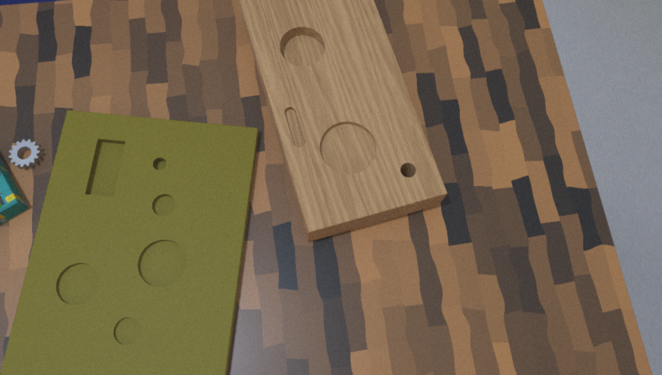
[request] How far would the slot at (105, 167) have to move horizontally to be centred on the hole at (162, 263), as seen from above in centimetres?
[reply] 9.2
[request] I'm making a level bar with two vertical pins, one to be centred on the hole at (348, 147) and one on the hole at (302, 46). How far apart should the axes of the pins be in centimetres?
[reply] 9.7
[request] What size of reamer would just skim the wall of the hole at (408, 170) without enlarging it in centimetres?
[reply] 1.2
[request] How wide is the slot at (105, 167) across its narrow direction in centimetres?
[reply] 2.2
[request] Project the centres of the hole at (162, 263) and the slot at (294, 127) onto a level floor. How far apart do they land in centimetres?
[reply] 14.3
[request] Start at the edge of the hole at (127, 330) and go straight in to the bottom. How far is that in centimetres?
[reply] 0.3
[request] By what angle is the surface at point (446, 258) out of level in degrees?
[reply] 0
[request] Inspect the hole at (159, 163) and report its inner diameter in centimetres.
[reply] 1.1
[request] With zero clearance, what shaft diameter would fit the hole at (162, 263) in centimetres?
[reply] 3.6
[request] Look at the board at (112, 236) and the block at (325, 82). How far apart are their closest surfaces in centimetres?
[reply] 1.4
